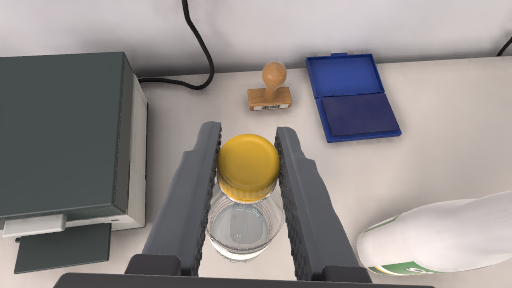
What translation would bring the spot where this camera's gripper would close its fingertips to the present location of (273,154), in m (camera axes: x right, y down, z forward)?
(0.013, 0.009, -0.031)

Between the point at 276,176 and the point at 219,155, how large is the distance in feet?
0.095

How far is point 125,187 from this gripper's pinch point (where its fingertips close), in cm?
15.6

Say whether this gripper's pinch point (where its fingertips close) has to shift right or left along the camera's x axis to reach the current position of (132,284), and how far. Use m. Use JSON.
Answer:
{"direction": "left", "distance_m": 0.020}

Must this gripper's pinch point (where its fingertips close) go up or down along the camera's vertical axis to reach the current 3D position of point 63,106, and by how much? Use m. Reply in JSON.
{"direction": "up", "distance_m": 0.031}

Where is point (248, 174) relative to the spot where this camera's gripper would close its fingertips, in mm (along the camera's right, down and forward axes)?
(1, 18, -36)

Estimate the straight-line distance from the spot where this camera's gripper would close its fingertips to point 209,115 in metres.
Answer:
0.241

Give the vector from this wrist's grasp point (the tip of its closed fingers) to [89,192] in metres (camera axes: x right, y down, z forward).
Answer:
(-0.131, 0.044, 0.063)

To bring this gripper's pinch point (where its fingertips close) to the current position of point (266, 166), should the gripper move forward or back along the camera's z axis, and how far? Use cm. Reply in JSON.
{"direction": "back", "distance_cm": 3.4}

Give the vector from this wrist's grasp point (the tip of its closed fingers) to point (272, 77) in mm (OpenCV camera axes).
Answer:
(25, -77, 180)

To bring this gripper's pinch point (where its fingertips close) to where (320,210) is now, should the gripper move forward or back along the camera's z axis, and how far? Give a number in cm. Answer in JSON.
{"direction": "back", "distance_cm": 6.9}

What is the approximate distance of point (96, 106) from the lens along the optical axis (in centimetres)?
26.7

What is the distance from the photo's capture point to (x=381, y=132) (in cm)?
39.9

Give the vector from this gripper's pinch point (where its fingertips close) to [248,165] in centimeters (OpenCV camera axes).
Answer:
(0.1, 1.4, -3.4)

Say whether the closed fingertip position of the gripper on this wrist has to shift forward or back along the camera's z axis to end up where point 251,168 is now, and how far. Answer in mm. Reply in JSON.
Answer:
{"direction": "back", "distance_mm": 35}

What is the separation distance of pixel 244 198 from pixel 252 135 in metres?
0.031

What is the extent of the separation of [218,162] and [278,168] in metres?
0.029

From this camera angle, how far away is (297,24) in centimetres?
38.9

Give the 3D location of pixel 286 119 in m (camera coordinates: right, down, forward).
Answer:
(0.044, -0.035, 0.406)

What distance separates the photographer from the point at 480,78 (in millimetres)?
473
